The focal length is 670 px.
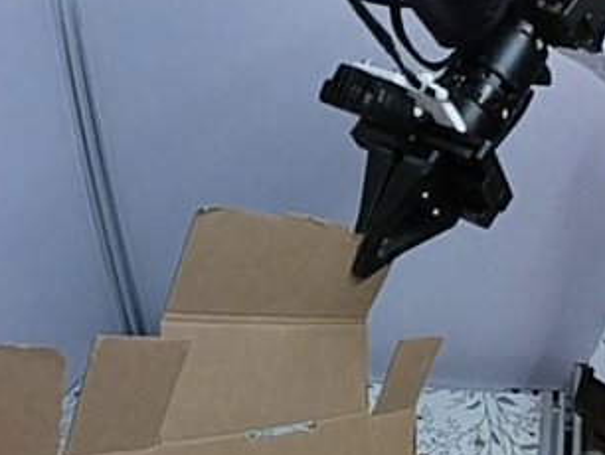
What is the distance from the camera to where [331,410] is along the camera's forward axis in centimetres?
39.1

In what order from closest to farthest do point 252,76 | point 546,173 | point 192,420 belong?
point 192,420 < point 546,173 < point 252,76

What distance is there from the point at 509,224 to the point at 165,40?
0.548 m

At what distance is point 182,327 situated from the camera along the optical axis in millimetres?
321

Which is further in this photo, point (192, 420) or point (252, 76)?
point (252, 76)

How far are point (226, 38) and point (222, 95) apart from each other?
84mm

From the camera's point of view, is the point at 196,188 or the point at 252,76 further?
the point at 196,188

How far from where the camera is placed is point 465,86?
1.369 feet

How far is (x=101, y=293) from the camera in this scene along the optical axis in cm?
110.0

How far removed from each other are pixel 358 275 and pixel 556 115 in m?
0.505

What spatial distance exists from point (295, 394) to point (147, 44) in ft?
2.342

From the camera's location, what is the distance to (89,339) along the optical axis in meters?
1.067

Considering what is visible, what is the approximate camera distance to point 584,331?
90.5 centimetres

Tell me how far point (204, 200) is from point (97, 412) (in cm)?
77.6

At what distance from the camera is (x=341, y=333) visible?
0.418 m

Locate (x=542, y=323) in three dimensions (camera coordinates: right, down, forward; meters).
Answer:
(0.342, 0.141, 0.918)

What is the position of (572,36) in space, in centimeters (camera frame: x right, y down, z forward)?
(18.6, -12.7, 42.3)

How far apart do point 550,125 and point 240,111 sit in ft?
1.397

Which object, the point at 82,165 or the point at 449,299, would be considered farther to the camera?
the point at 82,165

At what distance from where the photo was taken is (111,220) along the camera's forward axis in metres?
1.086

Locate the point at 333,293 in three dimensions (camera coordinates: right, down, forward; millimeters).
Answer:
(18, 40, 405)

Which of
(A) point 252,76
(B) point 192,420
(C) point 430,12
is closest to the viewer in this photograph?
(B) point 192,420

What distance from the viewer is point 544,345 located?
928mm
